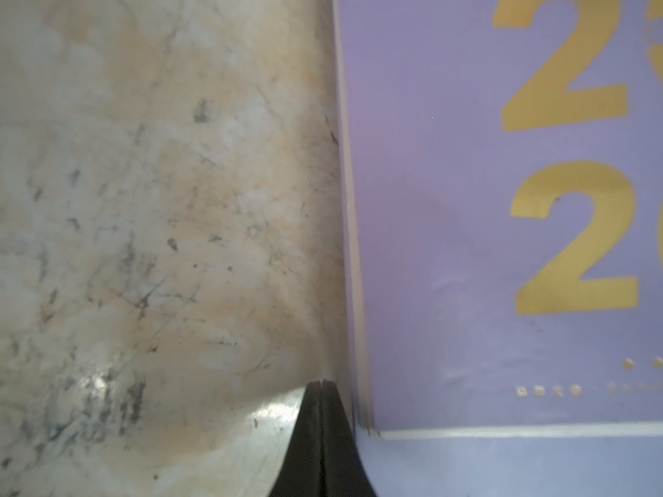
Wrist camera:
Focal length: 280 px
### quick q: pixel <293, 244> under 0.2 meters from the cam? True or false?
true

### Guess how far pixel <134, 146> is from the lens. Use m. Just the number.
0.073

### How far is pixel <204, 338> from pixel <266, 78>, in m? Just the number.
0.078

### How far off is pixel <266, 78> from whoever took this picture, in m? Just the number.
0.083

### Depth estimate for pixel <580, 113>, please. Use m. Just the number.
0.080

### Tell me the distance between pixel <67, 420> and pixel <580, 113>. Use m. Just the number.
0.165

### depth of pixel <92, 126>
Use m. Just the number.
0.069

